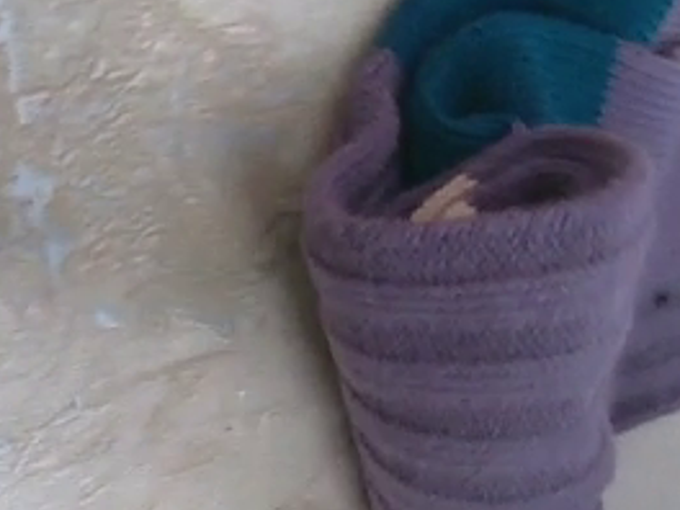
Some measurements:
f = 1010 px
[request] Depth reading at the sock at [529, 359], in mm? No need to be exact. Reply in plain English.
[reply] From the viewpoint of this photo, the sock at [529, 359] is 132 mm away.
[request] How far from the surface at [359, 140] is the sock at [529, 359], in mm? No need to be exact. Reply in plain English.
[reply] The straight-line distance between the sock at [529, 359] and the surface at [359, 140] is 38 mm.
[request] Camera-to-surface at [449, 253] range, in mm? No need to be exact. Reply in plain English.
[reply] In camera coordinates, the surface at [449, 253] has a depth of 125 mm.
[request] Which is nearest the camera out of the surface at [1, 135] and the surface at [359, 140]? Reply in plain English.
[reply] Of the surface at [1, 135] and the surface at [359, 140], nearest the camera position is the surface at [1, 135].
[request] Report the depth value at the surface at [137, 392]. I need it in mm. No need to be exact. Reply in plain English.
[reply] From the viewpoint of this photo, the surface at [137, 392] is 137 mm away.
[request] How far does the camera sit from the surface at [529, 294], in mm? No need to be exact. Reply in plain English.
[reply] In this image, the depth of the surface at [529, 294] is roughly 126 mm.
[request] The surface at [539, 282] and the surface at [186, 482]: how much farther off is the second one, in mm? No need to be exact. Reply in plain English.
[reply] From the viewpoint, the surface at [186, 482] is farther than the surface at [539, 282] by approximately 21 mm.
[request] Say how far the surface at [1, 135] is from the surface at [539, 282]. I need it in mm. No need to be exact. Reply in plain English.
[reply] The Euclidean distance from the surface at [1, 135] to the surface at [539, 282] measures 67 mm.
